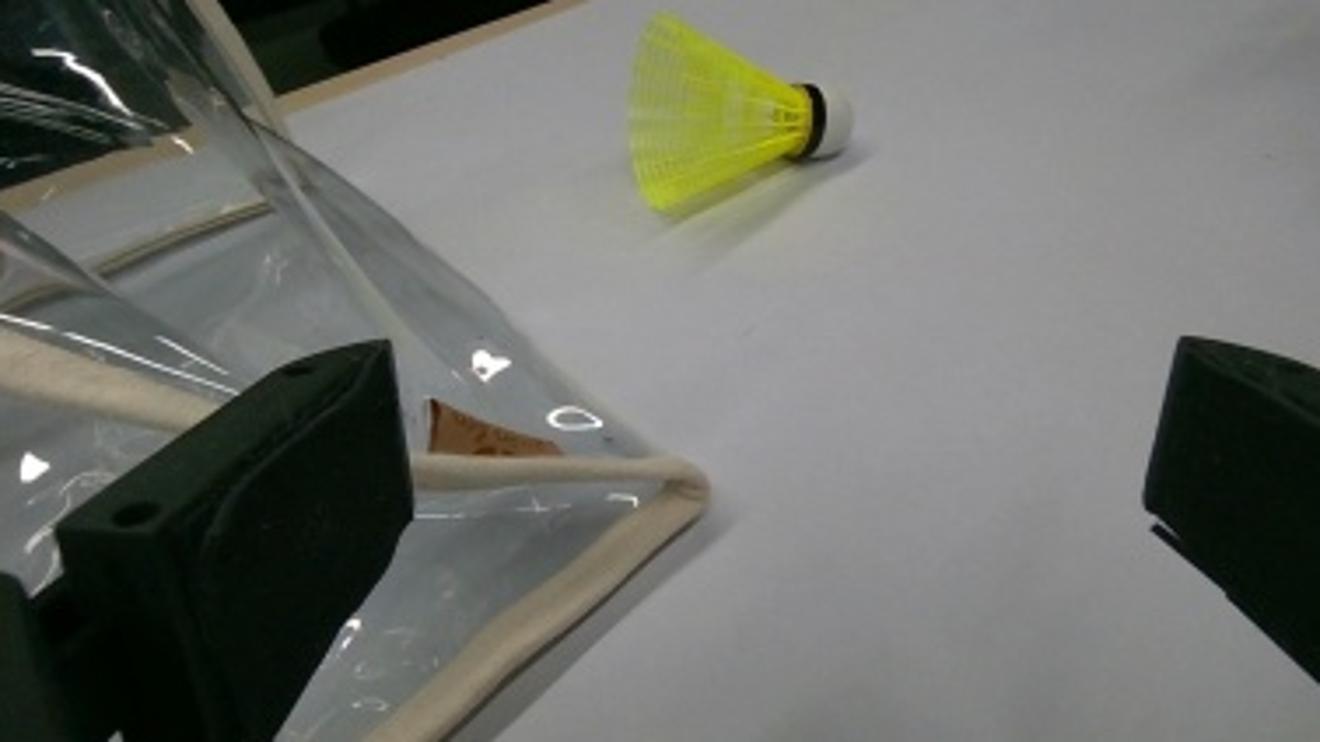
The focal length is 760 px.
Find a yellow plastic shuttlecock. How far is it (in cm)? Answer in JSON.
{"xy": [723, 117], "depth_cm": 26.2}
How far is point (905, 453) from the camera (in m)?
0.179
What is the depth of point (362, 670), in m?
0.145
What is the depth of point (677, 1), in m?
0.454
